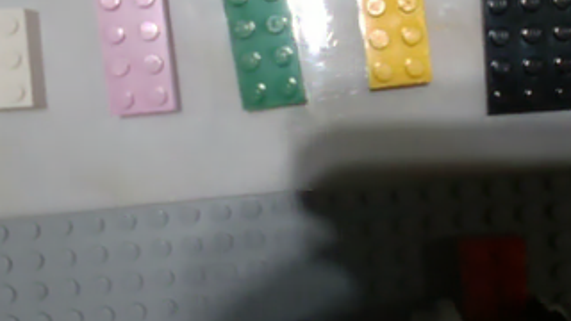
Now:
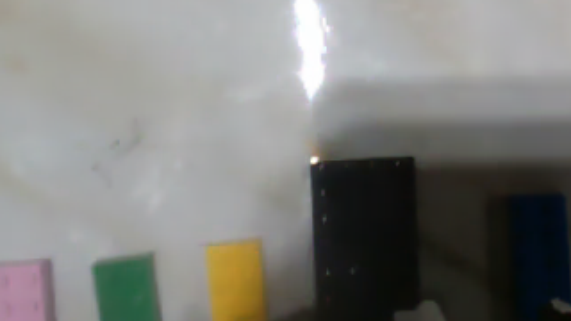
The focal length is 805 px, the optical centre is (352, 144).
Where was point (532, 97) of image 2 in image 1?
out of view
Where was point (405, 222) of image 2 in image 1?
out of view
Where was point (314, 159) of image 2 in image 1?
out of view
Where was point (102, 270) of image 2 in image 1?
out of view
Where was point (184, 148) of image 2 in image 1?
out of view
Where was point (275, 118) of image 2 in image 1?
out of view
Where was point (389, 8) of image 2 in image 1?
out of view
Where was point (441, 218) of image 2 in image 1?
out of view
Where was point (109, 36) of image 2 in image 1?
out of view
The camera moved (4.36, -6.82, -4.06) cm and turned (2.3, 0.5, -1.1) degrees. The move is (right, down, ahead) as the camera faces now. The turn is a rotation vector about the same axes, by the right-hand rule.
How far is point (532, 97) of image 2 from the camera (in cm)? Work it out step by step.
Same point in image 1: out of view, so can't triangulate
Depth by eye ≈ 25.0 cm
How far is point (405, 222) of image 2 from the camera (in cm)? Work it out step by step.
Same point in image 1: out of view, so can't triangulate
Depth by eye ≈ 24.7 cm
